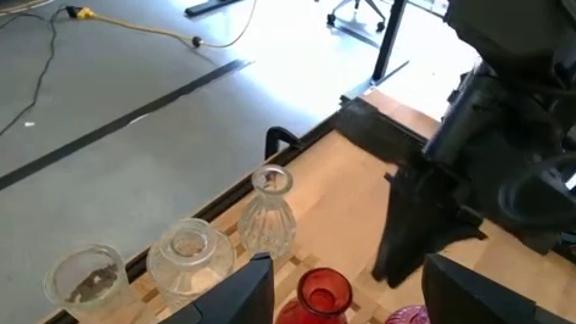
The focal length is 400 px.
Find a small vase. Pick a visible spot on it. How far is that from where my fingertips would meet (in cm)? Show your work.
Where the fingertips would meet: pixel (348, 270), depth ~ 11.0 cm
Small vase: pixel (266, 225), depth ~ 39.7 cm
Forward = object depth - fingertip depth = 39.7 - 11.0 = 28.7 cm
Right of the fingertips ~ -5.6 cm
Down from the fingertips ~ 0.6 cm
Distance = sqrt(forward**2 + right**2 + down**2) = sqrt(28.7**2 + (-5.6)**2 + 0.6**2) = 29.2 cm
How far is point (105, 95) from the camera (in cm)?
219.5
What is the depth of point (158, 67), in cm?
242.4
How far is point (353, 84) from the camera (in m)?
2.567
